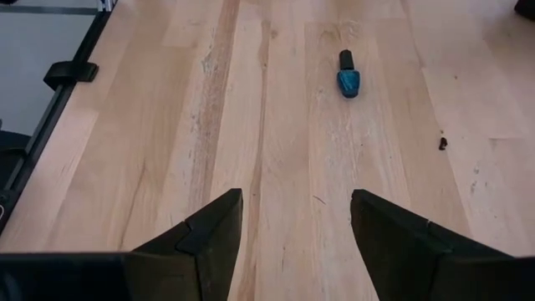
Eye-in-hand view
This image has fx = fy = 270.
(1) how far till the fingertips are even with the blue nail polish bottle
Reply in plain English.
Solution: Around 0.216 meters to go.
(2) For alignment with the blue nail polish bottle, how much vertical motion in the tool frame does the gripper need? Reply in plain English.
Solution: Shift 0.026 meters up to line up.
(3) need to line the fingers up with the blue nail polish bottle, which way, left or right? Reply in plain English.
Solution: Going by the photo, right.
